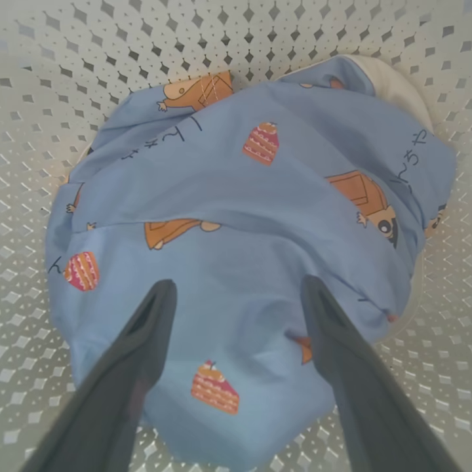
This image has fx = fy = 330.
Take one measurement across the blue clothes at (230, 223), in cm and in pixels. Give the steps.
Actual size ≈ 20.0 cm
Edge pixels: (98, 131), (386, 333)
Apparent size = √((386 - 98)² + (333 - 131)²) = 352 px
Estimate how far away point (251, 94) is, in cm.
16.9
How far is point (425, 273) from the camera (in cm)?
20.9
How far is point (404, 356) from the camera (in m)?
0.19
